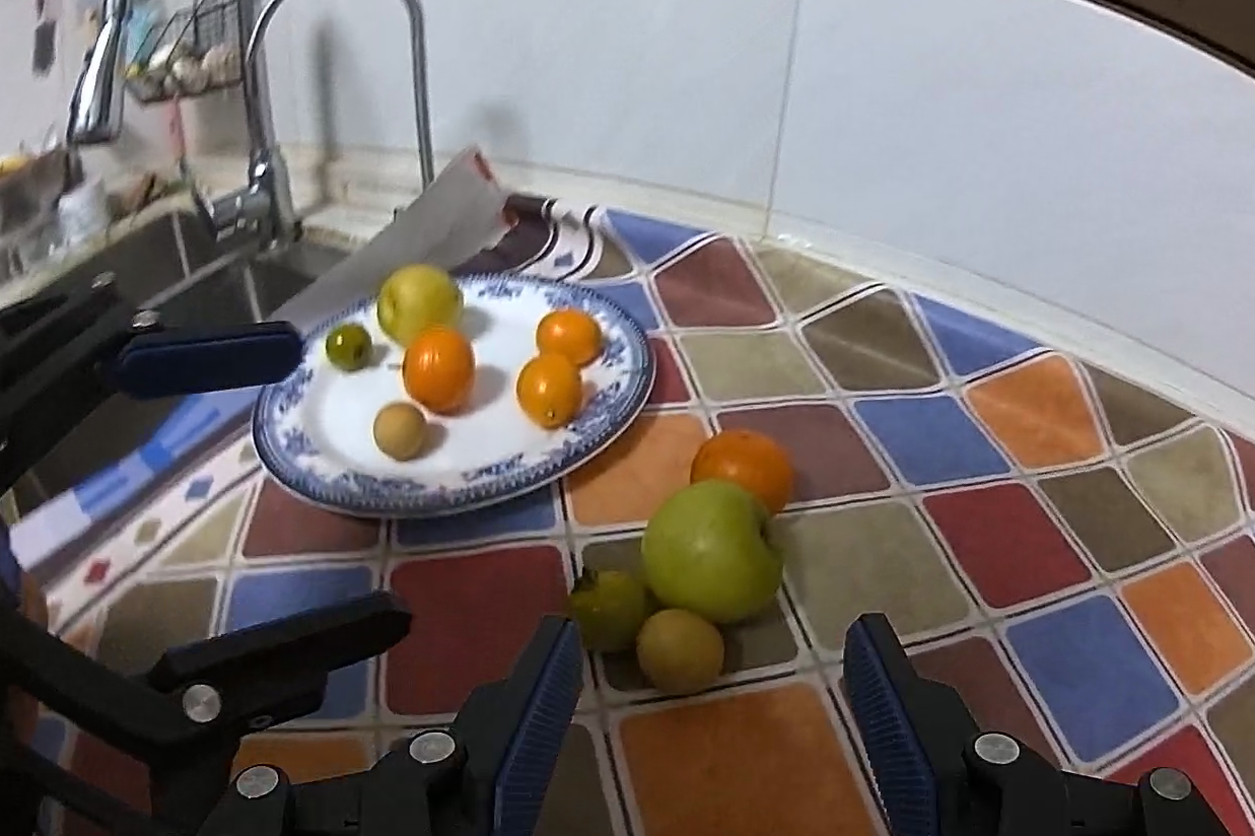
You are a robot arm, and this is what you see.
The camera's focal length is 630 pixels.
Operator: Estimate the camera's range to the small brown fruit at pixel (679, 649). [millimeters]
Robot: Approximately 186 millimeters.
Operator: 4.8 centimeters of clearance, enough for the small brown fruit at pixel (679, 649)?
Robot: yes
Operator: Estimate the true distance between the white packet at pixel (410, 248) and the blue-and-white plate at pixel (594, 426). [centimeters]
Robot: Straight line: 22.2 centimeters.
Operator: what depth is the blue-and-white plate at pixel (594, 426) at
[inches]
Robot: It's 11.0 inches away.
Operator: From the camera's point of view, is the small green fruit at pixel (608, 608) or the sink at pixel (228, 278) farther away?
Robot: The sink is farther.
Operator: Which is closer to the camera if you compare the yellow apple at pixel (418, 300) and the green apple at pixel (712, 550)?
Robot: Pretty sure it's the green apple.
